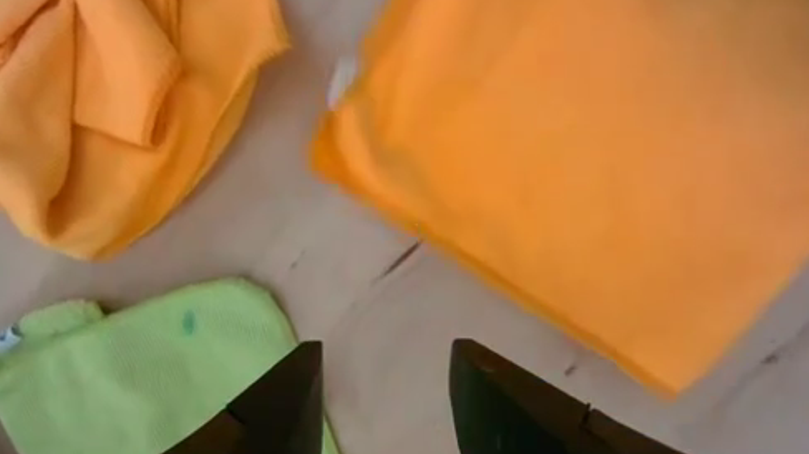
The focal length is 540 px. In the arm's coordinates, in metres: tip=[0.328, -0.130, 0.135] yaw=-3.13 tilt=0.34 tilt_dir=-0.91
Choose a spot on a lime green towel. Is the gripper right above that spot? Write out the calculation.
Lime green towel: at (161, 370)
Spot straight below the gripper: (417, 292)
Offset right in the picture ≈ -0.131 m
Offset up in the picture ≈ -0.042 m
Picture right, in the arm's axes = (cos(yaw), sin(yaw)) = (cos(-3.13), sin(-3.13)) = (-1.000, -0.012)
Picture up, in the arm's axes = (-sin(yaw), cos(yaw)) = (0.012, -1.000)
Move = offset right × picture right + offset up × picture up = -0.131 × (-1.000, -0.012) + (-0.042) × (0.012, -1.000) = (0.130, 0.044) m
Target = tip + move = (0.328, -0.130) + (0.130, 0.044) = (0.458, -0.086) m
Distance to move = √(0.130² + 0.044²) = 0.137 m
Lined up (within 0.02 m)? 0.137 ≥ 0.02, so no
